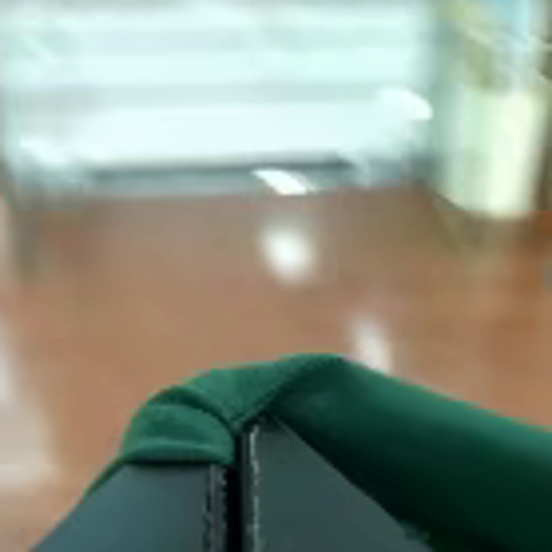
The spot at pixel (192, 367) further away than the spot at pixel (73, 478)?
Yes.

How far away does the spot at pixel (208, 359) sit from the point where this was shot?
116.8cm.

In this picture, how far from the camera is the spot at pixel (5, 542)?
90.7cm.

